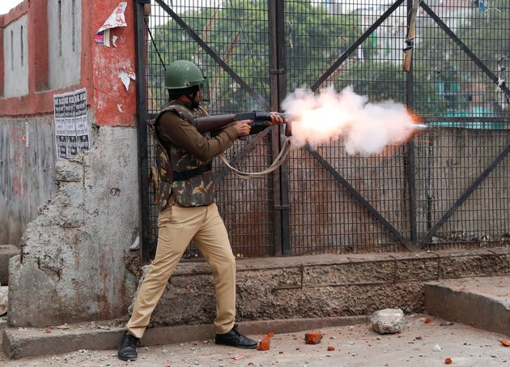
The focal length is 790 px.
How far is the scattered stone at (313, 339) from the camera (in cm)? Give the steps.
Opposite edges: (304, 337), (322, 337)
True size ~ 14.6 cm
Size in pixels = 322 - 304 = 18 px
Depth = focal length * true size / size in pixels = 790 * 14.6 / 18 = 640.8 cm
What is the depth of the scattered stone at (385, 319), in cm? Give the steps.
Opposite edges: (370, 321), (404, 321)
True size ~ 28.6 cm
Size in pixels = 404 - 370 = 34 px
Depth = focal length * true size / size in pixels = 790 * 28.6 / 34 = 664.5 cm
